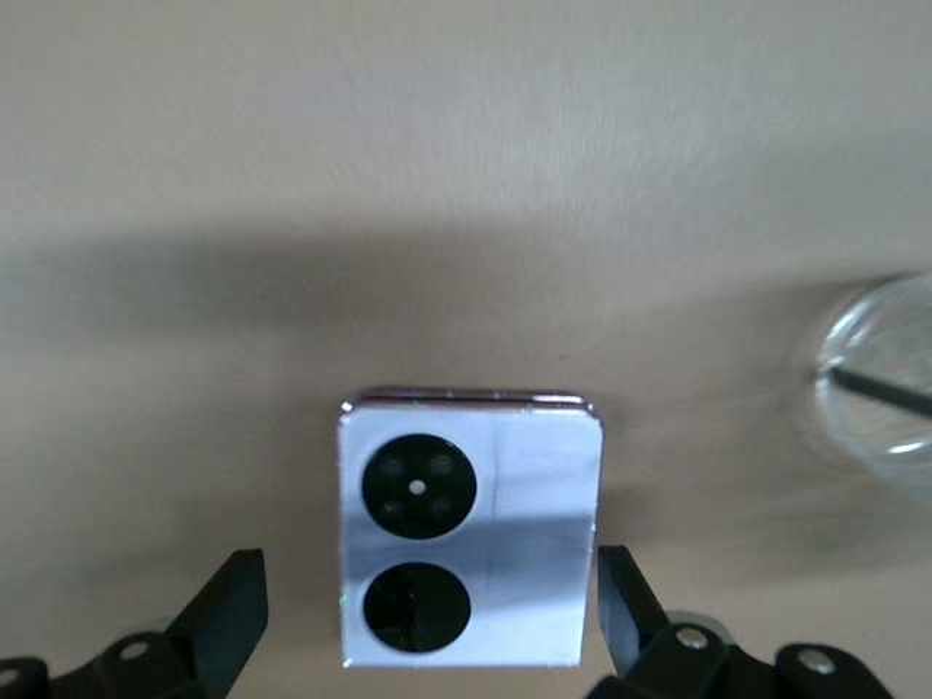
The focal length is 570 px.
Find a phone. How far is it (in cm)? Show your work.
Pixel: (471, 487)
Edges: (341, 527), (593, 527)
Span in the image = 593 - 341 = 252 px
Physical span ~ 7.1 cm
Depth = focal length * physical span / span in the image = 570 * 7.1 / 252 = 16.1 cm
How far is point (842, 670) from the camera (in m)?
0.092
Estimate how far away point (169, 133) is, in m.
0.146
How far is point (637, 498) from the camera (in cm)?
17.8
